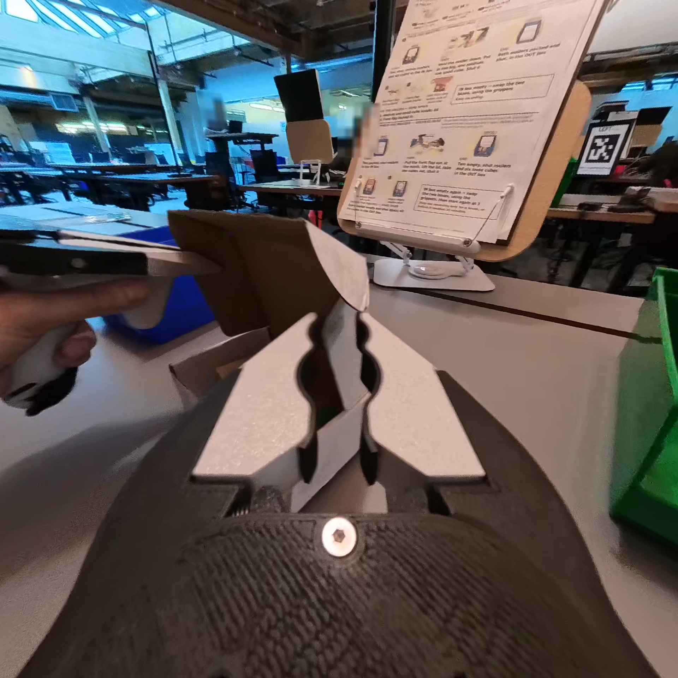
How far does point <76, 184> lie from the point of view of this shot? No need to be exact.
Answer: around 413cm
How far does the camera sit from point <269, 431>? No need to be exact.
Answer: around 7cm
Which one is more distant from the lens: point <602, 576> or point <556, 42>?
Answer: point <556, 42>
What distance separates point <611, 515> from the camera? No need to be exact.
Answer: around 19cm
